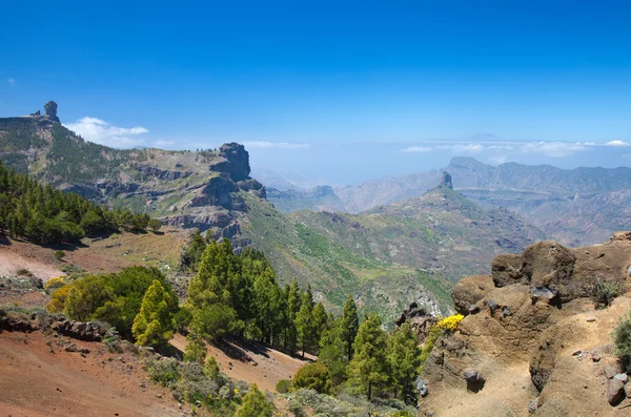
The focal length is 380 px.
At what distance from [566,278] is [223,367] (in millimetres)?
34508

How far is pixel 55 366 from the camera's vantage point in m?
23.3

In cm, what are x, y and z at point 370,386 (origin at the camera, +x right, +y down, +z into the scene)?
(569, 1832, 3928)

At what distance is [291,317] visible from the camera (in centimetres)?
6494

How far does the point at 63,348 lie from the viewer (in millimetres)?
25688

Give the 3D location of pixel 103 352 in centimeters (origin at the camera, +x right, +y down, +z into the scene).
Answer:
(-1529, 1039, 2748)

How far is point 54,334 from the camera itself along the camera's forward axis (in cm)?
2648

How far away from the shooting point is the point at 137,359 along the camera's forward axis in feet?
93.6

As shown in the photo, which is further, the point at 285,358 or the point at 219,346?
the point at 285,358

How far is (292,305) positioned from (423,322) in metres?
22.7

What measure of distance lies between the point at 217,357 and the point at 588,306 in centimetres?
3706

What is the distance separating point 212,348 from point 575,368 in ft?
131

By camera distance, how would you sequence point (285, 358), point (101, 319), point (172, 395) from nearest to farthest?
point (172, 395) → point (101, 319) → point (285, 358)

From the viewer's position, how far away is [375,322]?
40906mm

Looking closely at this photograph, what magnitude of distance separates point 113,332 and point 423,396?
24.1 meters

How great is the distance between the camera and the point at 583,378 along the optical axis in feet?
48.6

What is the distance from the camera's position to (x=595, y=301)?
63.1 feet

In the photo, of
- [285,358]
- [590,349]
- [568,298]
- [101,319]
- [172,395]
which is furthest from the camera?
[285,358]

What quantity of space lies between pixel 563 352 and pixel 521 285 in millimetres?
6776

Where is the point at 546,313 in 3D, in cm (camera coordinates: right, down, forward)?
(1223, 557, 2019)

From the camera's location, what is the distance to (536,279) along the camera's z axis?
22.1 meters

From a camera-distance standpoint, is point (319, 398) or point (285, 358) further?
point (285, 358)

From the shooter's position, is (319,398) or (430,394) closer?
(430,394)
